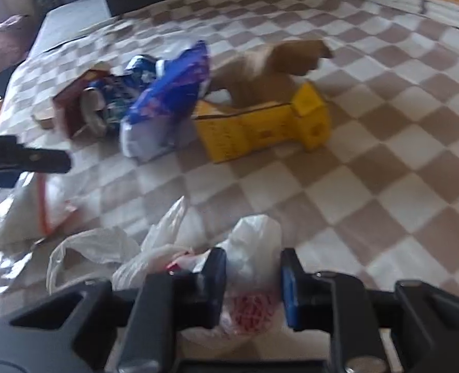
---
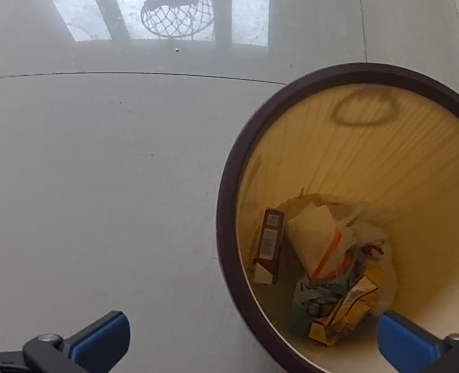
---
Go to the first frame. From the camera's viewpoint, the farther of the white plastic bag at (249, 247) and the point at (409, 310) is the white plastic bag at (249, 247).
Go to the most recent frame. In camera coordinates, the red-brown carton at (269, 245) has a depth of 17.2 inches.
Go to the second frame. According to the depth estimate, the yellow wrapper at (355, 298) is 15.1 inches from the camera.
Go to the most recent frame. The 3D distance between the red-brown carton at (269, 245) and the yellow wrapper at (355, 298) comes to 4.7 inches.
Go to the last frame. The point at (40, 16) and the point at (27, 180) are 14.4 inches apart.
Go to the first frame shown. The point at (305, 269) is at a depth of 9.0 inches.
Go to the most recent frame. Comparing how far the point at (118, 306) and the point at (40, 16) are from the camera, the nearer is the point at (118, 306).
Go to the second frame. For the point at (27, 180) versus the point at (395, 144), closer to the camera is the point at (395, 144).
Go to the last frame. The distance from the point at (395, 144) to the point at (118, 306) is 15.4 inches.
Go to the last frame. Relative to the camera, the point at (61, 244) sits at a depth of 19.4 inches.
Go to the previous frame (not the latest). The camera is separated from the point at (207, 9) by 26.3 inches.
